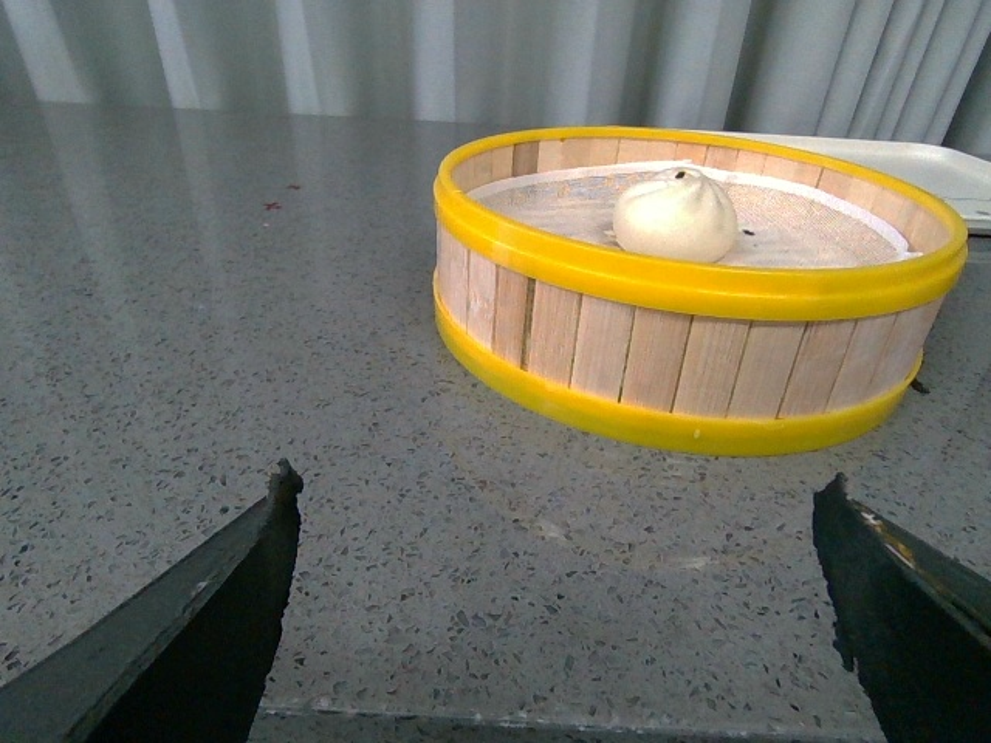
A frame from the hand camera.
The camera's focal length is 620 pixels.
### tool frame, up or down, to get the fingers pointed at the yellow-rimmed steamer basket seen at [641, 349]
down

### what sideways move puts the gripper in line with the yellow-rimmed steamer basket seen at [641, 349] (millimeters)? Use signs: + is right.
39

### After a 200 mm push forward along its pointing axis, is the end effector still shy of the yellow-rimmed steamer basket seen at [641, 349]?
No.

